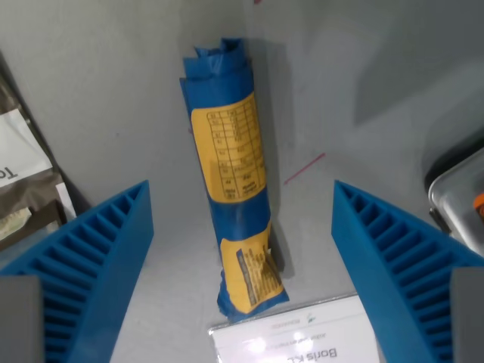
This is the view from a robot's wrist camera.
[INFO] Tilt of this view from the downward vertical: 22 degrees
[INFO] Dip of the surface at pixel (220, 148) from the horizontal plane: 28 degrees
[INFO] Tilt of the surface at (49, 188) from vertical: 76 degrees
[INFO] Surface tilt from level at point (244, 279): 8 degrees
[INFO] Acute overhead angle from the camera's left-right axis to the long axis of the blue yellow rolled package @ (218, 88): 80 degrees
